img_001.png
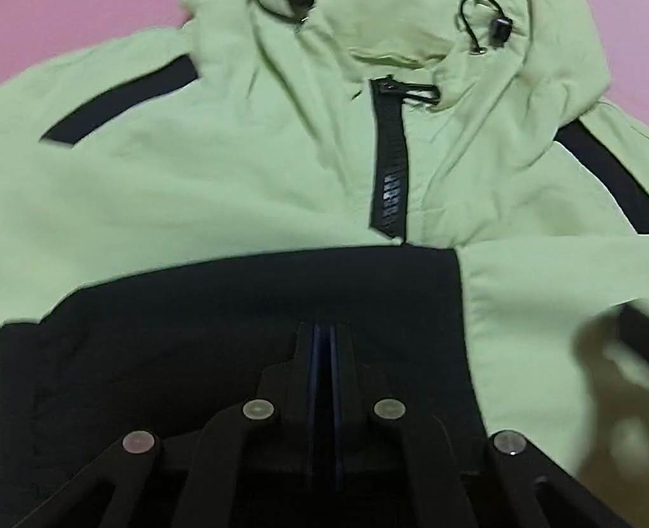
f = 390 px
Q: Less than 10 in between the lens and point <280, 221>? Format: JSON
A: {"estimate": true}
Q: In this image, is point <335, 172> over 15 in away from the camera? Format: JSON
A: {"estimate": false}
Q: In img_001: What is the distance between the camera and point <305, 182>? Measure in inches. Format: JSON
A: {"estimate_in": 6.7}
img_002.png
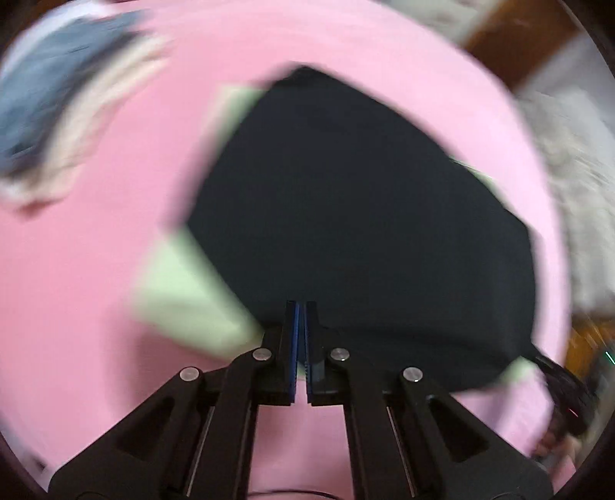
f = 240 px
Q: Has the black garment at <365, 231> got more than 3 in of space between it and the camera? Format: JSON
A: {"estimate": true}
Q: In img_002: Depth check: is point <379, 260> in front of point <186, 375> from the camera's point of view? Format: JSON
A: {"estimate": false}
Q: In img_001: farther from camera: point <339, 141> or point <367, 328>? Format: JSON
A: {"estimate": "point <339, 141>"}
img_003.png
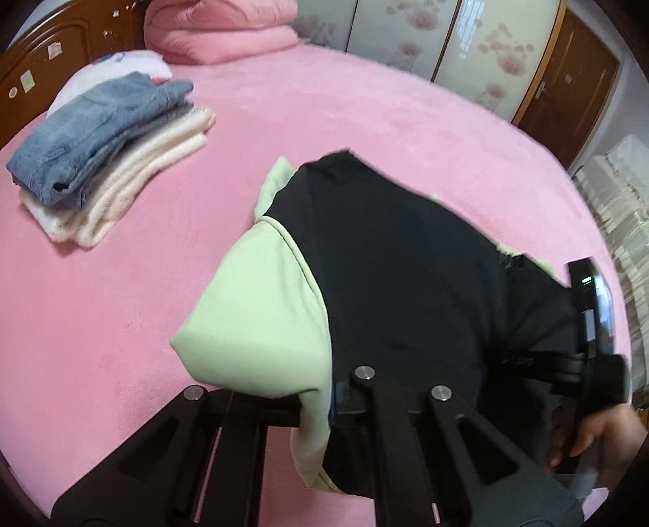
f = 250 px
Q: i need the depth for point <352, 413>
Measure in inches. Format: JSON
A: {"estimate_in": 2.8}
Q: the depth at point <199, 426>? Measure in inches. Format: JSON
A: {"estimate_in": 2.3}
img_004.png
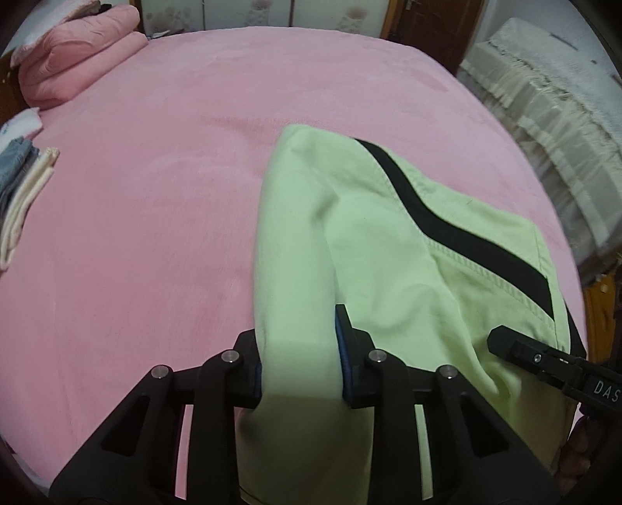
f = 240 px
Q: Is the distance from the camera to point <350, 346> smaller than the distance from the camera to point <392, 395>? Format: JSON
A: {"estimate": false}
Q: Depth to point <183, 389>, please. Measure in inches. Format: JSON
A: {"estimate_in": 2.7}
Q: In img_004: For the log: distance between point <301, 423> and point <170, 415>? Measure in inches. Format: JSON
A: {"estimate_in": 1.9}
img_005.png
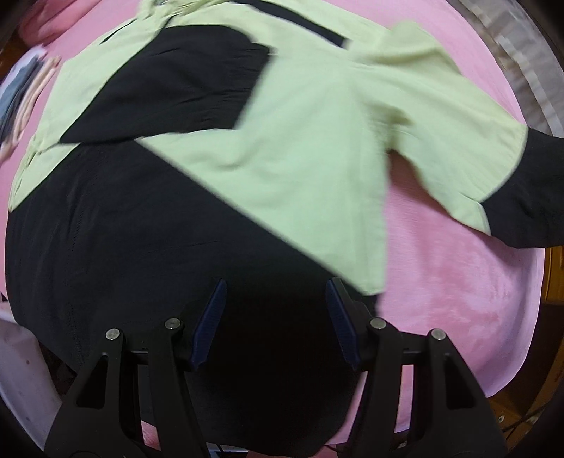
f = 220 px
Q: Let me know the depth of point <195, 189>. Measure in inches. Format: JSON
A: {"estimate_in": 6.3}
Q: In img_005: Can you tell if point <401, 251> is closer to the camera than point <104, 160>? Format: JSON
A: {"estimate": true}
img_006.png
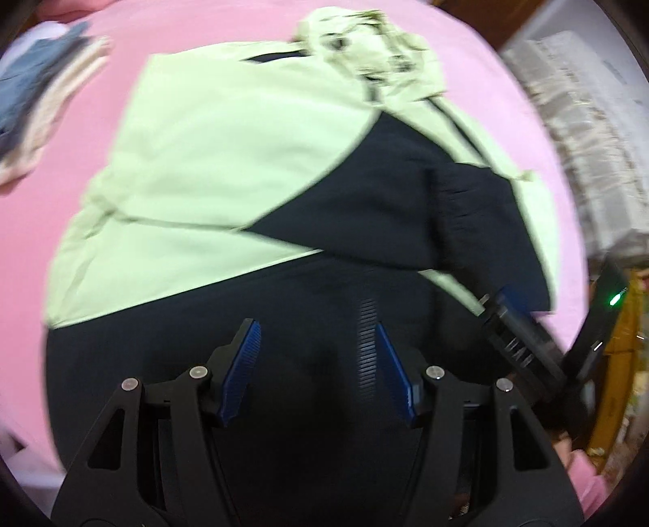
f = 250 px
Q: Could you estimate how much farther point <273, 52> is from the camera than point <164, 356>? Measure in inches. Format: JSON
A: {"estimate_in": 4.6}
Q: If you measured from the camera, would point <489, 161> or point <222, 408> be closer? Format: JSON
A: {"estimate": "point <222, 408>"}
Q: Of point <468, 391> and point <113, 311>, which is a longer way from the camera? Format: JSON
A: {"estimate": "point <113, 311>"}
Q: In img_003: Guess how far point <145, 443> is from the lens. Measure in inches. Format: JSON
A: {"estimate_in": 1.8}
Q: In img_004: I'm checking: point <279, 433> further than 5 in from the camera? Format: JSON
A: {"estimate": false}
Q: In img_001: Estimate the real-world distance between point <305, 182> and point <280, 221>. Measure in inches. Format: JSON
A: {"estimate_in": 0.9}
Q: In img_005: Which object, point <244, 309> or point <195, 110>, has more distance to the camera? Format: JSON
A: {"estimate": "point <195, 110>"}
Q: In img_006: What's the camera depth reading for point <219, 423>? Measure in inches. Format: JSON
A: {"estimate_in": 2.5}
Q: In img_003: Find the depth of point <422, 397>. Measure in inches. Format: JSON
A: {"estimate_in": 3.0}
